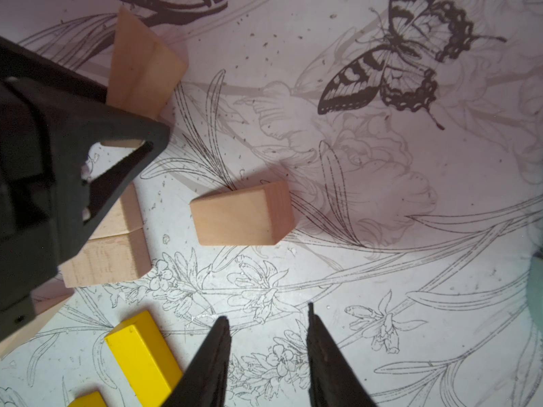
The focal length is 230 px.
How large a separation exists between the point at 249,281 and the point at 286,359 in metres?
0.058

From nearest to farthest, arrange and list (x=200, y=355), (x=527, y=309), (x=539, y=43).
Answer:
(x=200, y=355) → (x=539, y=43) → (x=527, y=309)

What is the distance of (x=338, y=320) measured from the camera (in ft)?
0.494

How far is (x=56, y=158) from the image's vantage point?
0.226 feet

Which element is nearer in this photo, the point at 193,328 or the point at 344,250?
the point at 344,250

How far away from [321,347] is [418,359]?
0.376ft

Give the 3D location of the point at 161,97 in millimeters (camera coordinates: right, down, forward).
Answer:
(-66, -59, 134)

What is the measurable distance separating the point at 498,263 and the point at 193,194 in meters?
0.184

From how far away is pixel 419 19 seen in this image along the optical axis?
0.386 feet

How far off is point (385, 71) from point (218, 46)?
96 millimetres

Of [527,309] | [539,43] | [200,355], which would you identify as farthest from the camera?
[527,309]

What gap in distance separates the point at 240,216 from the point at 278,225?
0.022m

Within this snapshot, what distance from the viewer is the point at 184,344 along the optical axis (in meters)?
0.171

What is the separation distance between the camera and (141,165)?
126 mm

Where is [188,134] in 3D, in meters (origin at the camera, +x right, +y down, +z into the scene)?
(-0.053, -0.041, 0.144)

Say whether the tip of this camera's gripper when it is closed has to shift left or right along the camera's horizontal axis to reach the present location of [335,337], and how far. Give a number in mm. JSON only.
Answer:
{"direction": "right", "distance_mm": 43}

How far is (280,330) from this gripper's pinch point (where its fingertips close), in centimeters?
7.0

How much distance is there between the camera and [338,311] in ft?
0.491

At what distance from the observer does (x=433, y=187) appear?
0.130 m

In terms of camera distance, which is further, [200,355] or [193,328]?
[193,328]

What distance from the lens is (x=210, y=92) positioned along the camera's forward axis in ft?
0.453

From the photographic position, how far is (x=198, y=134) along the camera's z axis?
143 millimetres

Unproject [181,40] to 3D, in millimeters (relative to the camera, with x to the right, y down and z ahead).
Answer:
(-54, -92, 135)

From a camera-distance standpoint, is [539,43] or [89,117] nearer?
[89,117]

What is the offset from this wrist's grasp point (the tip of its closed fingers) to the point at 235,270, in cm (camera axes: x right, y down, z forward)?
(-2.3, -0.7, 5.9)

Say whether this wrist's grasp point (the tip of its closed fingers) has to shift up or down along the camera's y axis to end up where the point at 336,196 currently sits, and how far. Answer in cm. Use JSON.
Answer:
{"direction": "up", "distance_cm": 5.3}

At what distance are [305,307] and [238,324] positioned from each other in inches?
1.94
